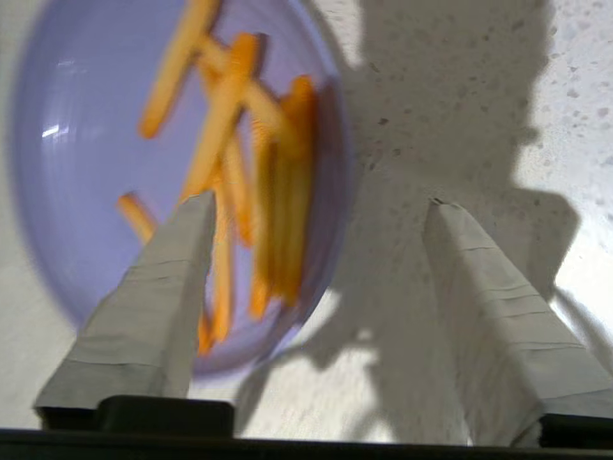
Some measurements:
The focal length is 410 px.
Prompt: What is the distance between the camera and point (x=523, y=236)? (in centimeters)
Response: Approximately 16.2 centimeters.

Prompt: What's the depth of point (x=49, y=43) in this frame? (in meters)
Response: It's about 0.225 meters away.

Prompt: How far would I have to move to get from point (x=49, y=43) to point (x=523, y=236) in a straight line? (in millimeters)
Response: Around 262 millimeters.

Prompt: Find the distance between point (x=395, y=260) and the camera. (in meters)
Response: Around 0.179 meters.

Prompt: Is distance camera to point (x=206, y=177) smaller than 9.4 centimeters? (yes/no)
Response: no

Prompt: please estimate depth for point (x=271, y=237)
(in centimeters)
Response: The depth is 18.9 centimeters.

